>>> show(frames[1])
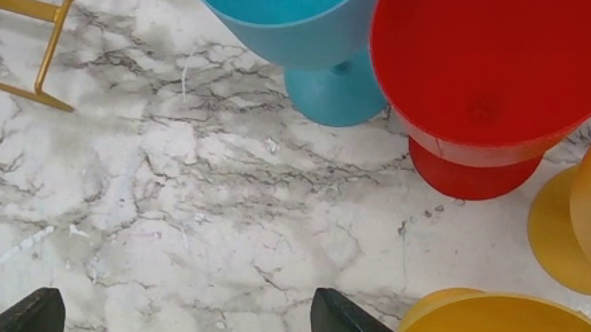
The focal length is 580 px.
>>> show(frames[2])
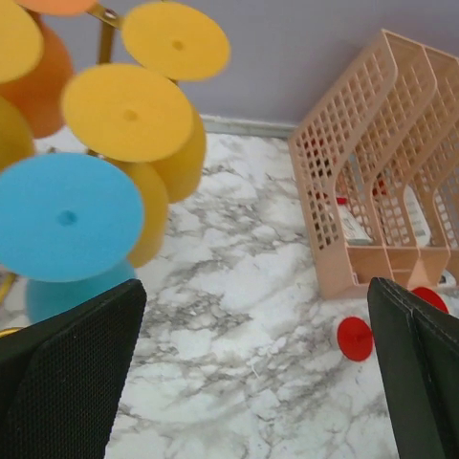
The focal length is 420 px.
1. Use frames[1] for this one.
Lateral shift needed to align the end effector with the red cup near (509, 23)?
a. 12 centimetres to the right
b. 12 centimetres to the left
a. 12 centimetres to the right
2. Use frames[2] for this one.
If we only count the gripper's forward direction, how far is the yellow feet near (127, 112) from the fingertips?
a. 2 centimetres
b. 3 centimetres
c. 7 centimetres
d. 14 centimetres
d. 14 centimetres
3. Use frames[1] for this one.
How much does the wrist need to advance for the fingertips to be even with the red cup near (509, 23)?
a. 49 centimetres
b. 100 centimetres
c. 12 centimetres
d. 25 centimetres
c. 12 centimetres
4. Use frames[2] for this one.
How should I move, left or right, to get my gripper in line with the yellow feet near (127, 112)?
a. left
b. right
a. left
